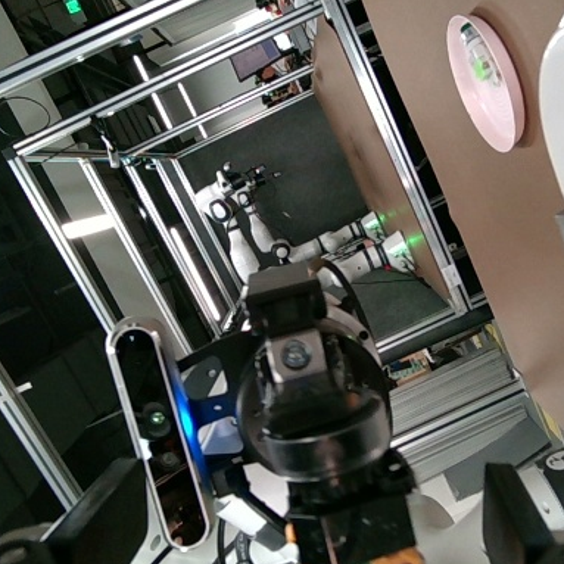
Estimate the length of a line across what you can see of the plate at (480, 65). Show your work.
Physical size ≈ 17.3 cm
Edges: (465, 16), (509, 149)
Size in pixels = √((509 − 465)² + (149 − 16)²) = 140 px
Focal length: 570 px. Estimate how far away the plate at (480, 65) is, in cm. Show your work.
Distance = focal length × physical size ÷ size in pixels = 570 × 17.3 ÷ 140 = 70.4 cm
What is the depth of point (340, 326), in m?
0.203
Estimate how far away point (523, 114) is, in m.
0.682
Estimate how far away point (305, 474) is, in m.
0.173
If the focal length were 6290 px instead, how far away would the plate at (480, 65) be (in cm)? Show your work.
Distance = focal length × physical size ÷ size in pixels = 6290 × 17.3 ÷ 140 = 777.3 cm
